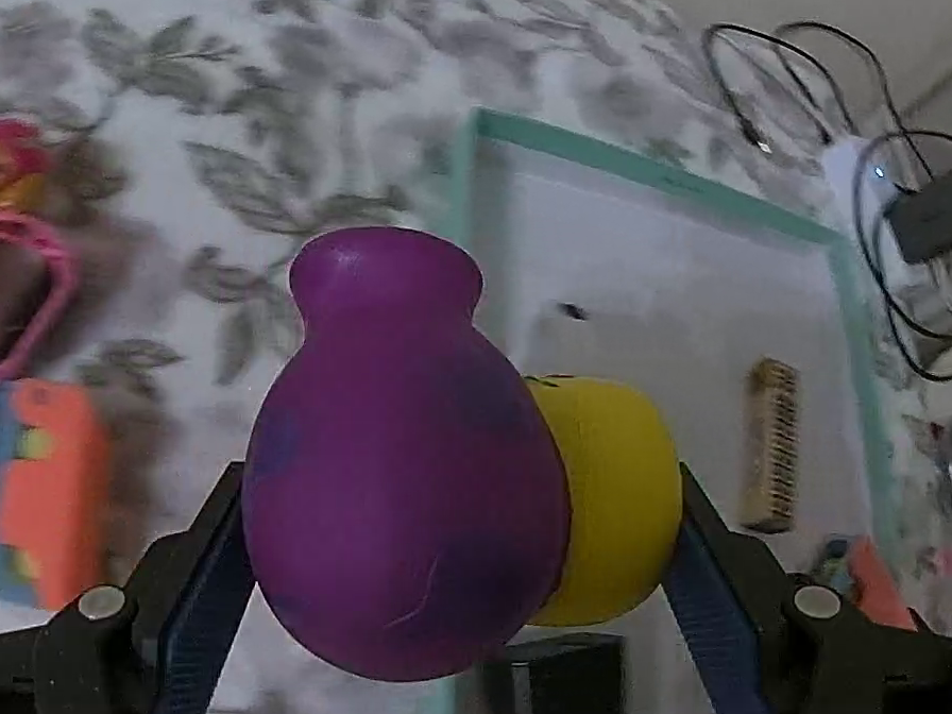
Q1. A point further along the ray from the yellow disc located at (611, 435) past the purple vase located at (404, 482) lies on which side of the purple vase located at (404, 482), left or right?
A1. left

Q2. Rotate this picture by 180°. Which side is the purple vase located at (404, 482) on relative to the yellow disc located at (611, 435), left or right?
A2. right

